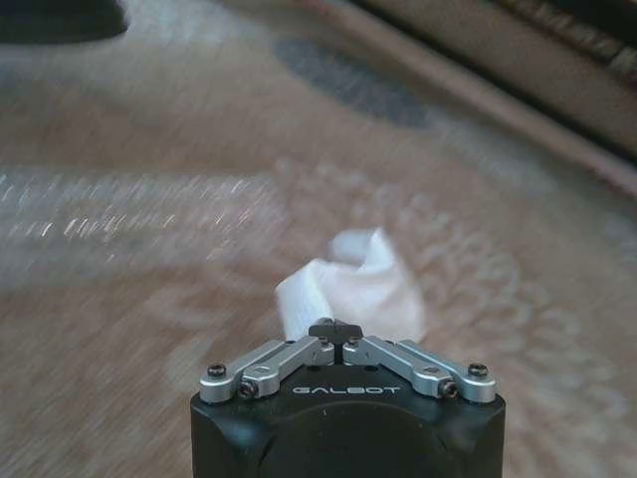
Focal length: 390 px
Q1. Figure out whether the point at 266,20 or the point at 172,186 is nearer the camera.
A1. Should be the point at 172,186.

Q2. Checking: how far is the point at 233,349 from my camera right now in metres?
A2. Its depth is about 0.244 m.

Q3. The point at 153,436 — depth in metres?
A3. It's 0.190 m away.

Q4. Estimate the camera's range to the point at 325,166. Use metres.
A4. I'd say 0.481 m.

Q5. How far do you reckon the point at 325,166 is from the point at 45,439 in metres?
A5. I'd say 0.383 m.

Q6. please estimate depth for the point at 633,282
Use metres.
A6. Somewhere near 0.622 m.

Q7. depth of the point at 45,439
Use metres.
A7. The point at 45,439 sits about 0.172 m away.

